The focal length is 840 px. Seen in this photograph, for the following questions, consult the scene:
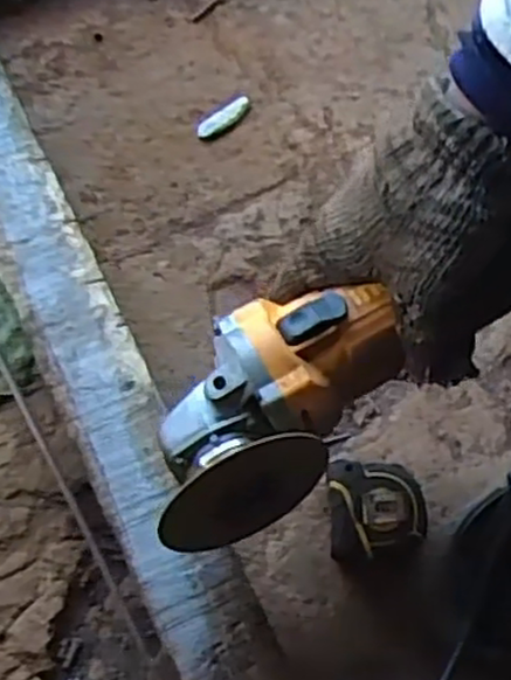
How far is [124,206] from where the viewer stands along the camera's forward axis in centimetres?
62.3

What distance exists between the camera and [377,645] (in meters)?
0.466

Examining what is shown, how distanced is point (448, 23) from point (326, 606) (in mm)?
484

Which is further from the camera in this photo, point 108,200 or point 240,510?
point 108,200

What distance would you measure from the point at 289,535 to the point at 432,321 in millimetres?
179

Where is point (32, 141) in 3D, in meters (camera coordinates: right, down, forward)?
(-0.146, -0.128, 0.582)

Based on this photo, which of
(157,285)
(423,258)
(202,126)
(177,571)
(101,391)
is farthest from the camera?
(202,126)

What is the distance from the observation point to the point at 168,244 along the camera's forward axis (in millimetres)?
611

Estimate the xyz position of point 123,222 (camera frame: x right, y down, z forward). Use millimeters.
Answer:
(-93, -81, 616)

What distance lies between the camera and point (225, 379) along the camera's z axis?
41.1 centimetres

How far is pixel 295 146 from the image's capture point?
25.73 inches

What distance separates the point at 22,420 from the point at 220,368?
18.1 centimetres

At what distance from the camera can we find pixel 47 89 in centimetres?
67.7

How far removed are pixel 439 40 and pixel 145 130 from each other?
0.811 ft

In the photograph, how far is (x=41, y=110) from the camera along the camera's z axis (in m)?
0.667

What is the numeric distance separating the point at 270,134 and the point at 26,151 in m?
0.182

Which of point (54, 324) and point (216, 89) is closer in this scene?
point (54, 324)

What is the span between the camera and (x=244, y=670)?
42.1cm

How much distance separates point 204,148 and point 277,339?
0.924 ft

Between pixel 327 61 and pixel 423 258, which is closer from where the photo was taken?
pixel 423 258

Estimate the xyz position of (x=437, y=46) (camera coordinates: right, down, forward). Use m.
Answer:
(0.146, -0.231, 0.698)

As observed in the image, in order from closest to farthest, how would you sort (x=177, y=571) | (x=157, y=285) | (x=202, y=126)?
(x=177, y=571), (x=157, y=285), (x=202, y=126)

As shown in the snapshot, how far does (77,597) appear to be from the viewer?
19.41 inches
